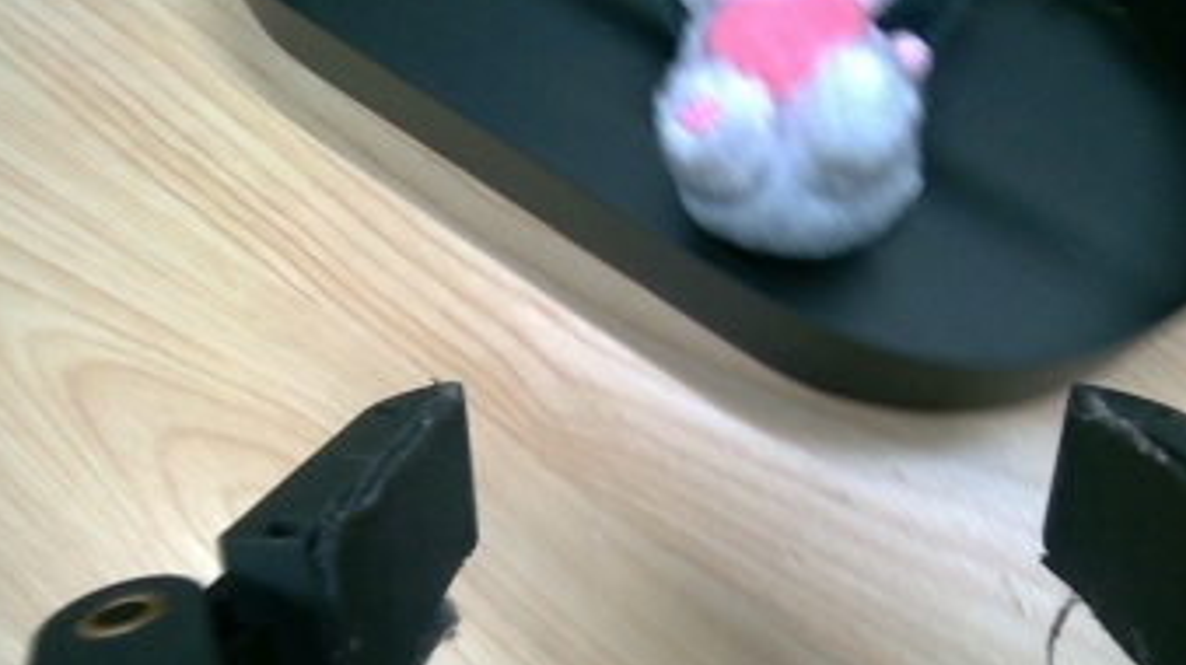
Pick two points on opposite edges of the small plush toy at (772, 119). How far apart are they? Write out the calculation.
Actual span ~ 5.4 cm
Edge pixels: (655, 119), (921, 119)
Span in pixels = 921 - 655 = 266 px
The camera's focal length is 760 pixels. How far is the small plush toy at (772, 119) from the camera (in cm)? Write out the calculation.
Depth = focal length * actual span / span in pixels = 760 * 5.4 / 266 = 15.4 cm
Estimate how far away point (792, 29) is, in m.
0.151
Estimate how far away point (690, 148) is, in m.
0.154
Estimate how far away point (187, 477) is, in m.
0.165
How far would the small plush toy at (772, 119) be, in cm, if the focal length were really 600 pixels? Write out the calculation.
Depth = focal length * actual span / span in pixels = 600 * 5.4 / 266 = 12.2 cm
